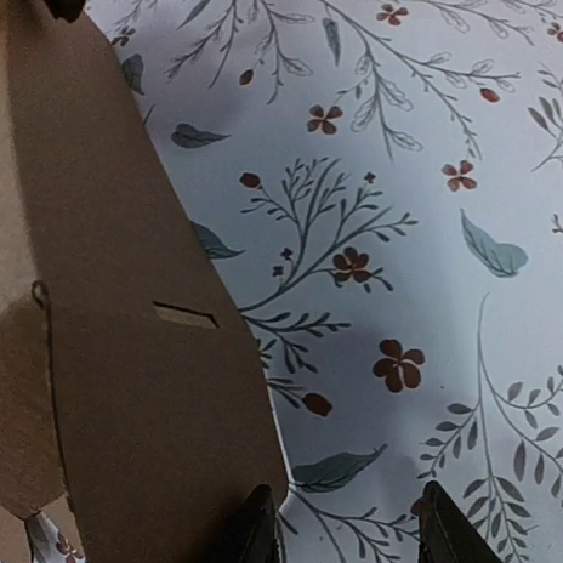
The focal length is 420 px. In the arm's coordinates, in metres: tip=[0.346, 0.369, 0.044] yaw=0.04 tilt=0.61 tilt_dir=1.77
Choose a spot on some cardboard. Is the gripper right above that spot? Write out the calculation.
Cardboard: pixel (109, 388)
Spot straight below the gripper: (358, 468)
Error right in the image ≈ -0.031 m
Error up in the image ≈ 0.031 m
Image right, in the arm's axes = (cos(yaw), sin(yaw)) = (cos(0.04), sin(0.04)) = (0.999, 0.040)
Image up, in the arm's axes = (-sin(yaw), cos(yaw)) = (-0.040, 0.999)
Move = error right × image right + error up × image up = -0.031 × (0.999, 0.040) + 0.031 × (-0.040, 0.999) = (-0.032, 0.030) m
New position = tip + move = (0.346, 0.369) + (-0.032, 0.030) = (0.314, 0.399) m
Length of the move = √((-0.032)² + 0.030²) = 0.044 m
Lined up (within 0.02 m)? 0.044 ≥ 0.02, so no
